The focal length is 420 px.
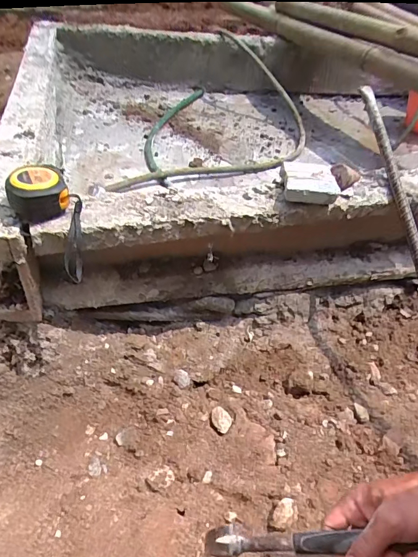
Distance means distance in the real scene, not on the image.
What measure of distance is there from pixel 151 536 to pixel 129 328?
330mm

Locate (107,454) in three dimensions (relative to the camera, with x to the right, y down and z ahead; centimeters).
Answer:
(-14.9, 25.7, 61.0)

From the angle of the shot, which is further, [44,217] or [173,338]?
[173,338]

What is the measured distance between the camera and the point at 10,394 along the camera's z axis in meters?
0.645

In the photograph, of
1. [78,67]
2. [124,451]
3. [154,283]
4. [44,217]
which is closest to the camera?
[44,217]

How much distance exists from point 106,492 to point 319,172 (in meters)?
0.575

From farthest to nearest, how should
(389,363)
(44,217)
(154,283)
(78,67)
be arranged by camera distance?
(78,67), (389,363), (154,283), (44,217)

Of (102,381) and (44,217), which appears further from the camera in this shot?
(102,381)

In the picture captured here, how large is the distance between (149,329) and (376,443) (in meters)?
0.426

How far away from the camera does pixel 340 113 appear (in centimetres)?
153.9

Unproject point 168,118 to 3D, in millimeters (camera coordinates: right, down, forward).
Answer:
(-132, -517, 1349)

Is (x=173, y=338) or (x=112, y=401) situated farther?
(x=173, y=338)

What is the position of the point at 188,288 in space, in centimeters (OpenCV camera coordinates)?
(-3.7, 1.8, 72.7)

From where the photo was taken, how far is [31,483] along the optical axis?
0.580 metres

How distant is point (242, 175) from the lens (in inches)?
46.47

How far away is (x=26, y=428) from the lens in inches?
24.67

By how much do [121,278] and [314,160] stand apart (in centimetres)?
90.7

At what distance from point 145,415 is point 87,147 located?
807mm

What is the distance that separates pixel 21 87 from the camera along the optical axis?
0.871 metres

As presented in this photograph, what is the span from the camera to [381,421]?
0.697 meters

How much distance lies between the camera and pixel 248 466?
61.7 centimetres

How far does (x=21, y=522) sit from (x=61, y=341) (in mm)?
247

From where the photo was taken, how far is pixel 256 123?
140.0 centimetres
